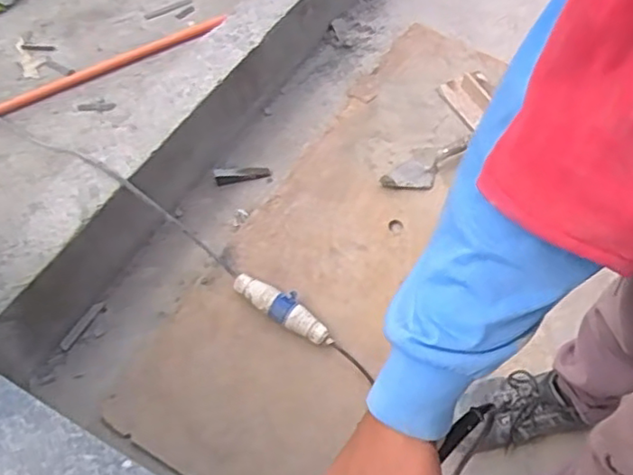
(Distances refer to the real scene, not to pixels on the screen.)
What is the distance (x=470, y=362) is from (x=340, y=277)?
89.7 centimetres

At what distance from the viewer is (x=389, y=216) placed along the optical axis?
131.1 centimetres

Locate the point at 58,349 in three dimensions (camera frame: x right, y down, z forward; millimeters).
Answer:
(-468, 202, 1194)

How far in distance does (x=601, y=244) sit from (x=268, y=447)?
0.889 metres

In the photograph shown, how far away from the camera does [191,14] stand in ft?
5.367

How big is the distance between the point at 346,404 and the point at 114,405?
0.406 metres

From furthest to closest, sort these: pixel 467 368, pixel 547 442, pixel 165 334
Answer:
1. pixel 165 334
2. pixel 547 442
3. pixel 467 368

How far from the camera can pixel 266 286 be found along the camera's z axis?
1179 mm

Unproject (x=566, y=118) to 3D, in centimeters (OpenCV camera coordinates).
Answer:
(11.9, -5.6, 27.5)

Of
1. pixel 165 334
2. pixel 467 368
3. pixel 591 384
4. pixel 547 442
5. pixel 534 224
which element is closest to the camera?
pixel 534 224

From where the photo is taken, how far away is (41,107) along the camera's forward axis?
4.895ft

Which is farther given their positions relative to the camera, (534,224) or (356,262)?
(356,262)

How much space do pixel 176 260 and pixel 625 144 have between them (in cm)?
111.7

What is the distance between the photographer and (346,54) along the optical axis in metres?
1.551

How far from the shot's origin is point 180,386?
3.763ft

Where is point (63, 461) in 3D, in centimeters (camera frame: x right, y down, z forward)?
(-19.0, 16.8, 50.1)

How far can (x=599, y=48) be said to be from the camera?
24.6cm

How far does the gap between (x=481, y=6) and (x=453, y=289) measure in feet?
5.066

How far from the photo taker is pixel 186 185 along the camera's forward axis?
4.381 ft

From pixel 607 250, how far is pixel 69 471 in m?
0.422

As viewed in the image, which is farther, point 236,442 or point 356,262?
point 356,262

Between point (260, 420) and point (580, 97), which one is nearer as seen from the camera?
point (580, 97)

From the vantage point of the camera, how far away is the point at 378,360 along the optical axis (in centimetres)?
118.8
